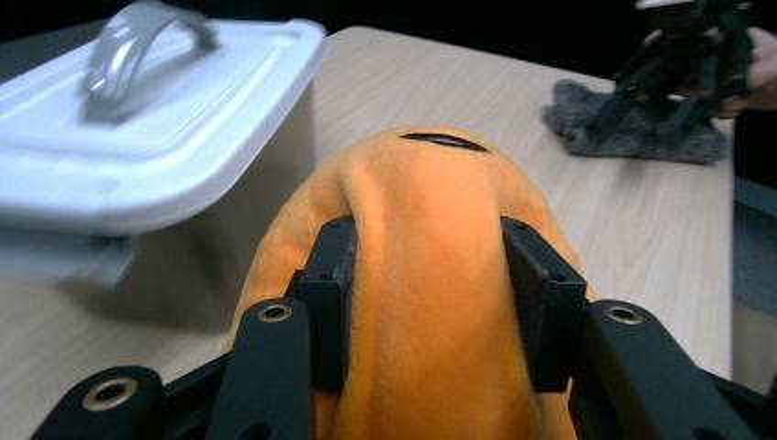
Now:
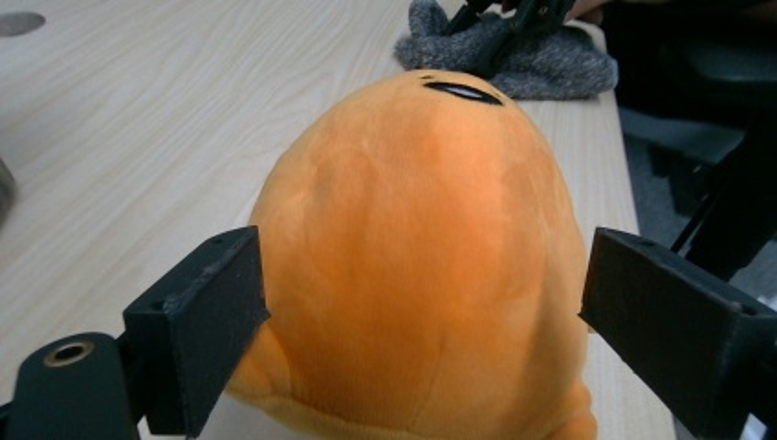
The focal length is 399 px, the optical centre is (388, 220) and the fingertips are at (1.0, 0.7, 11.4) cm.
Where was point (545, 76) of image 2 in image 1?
[661, 141]
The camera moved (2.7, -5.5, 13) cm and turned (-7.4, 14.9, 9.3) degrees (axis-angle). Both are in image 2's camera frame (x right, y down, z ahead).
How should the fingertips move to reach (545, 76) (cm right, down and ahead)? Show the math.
In image 1: (661, 141)
Lens distortion: small, but the parallax is too slight for a reliable depth
Depth ≈ 32.2 cm
Right of the camera = (x - centre x) × depth / focal length = (545 - 388) × 32.2 / 399 = 12.7 cm
Down from the camera = (y - centre y) × depth / focal length = (76 - 220) × 32.2 / 399 = -11.6 cm
From the fingertips = (right, down, depth) - fingertips = (12.7, -11.6, 32.2) - (1.0, 0.7, 11.4) = (11.7, -12.3, 20.8) cm
Between the fingers? no
